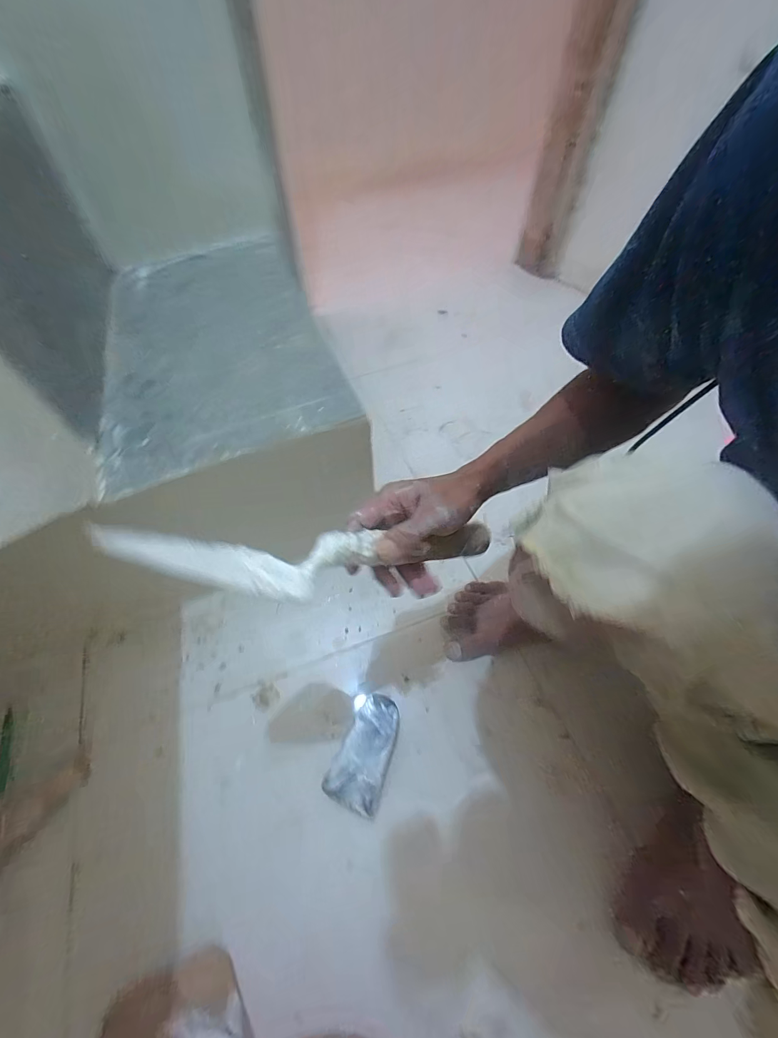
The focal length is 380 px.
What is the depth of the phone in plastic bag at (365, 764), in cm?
46.5
